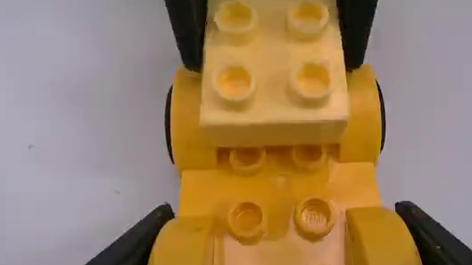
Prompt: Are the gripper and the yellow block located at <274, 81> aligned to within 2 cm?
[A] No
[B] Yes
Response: A

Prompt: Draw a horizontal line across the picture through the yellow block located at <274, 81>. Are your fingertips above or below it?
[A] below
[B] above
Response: A

